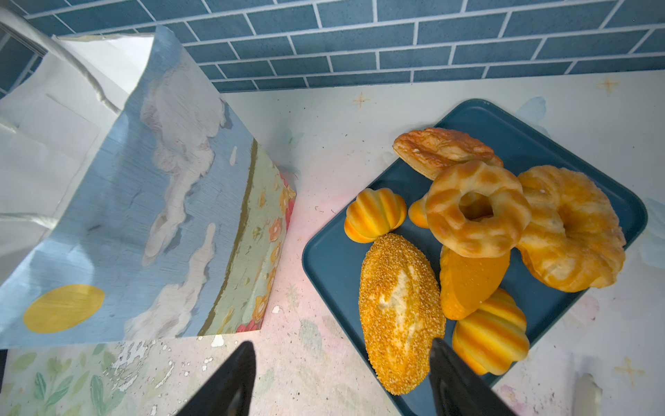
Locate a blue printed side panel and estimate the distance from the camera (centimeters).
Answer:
[144, 216], 16.5 centimeters

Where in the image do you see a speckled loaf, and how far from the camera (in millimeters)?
[399, 309], 259 millimeters

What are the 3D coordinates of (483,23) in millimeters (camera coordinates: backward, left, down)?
(-346, -214, -270)

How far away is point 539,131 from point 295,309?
44.7 cm

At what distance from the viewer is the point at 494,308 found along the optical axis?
0.841 feet

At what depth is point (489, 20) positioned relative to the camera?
0.343m

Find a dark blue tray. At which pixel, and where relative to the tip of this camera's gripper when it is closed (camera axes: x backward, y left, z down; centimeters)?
[331, 266], offset (-25.8, 0.9, 1.8)

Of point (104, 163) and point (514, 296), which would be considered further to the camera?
point (514, 296)

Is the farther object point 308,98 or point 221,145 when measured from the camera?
point 308,98

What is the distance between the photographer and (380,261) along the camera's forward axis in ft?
0.961

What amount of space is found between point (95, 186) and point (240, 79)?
472mm

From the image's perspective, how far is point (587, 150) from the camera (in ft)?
1.096

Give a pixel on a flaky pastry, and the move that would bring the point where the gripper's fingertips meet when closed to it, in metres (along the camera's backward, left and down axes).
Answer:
[439,147], offset (-0.216, -0.135, -0.137)

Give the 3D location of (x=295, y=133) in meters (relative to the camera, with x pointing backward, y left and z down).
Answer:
(-0.453, 0.082, -0.152)

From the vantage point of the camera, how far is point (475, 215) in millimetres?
284

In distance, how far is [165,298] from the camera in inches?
7.50

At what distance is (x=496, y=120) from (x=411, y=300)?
1.004 ft

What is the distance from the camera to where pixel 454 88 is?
0.410m

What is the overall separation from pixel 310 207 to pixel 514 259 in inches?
11.66

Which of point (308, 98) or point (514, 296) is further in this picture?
point (308, 98)

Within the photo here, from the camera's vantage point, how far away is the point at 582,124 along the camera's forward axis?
1.139 feet
